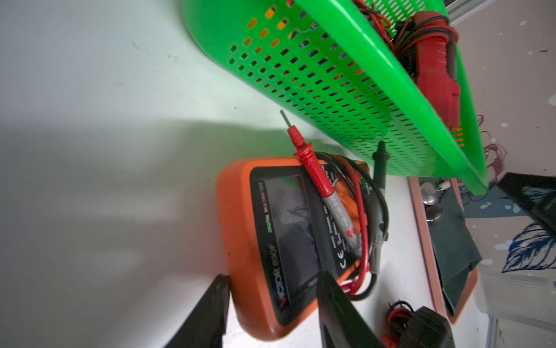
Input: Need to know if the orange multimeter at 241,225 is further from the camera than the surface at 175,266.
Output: no
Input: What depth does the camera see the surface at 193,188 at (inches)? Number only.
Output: 4.7
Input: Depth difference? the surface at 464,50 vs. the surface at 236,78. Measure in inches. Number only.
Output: 14.5
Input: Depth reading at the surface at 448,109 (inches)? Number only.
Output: 8.5
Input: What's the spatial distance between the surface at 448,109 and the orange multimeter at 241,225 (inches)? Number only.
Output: 10.2
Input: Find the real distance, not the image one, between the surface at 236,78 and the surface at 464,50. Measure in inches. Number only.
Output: 27.3
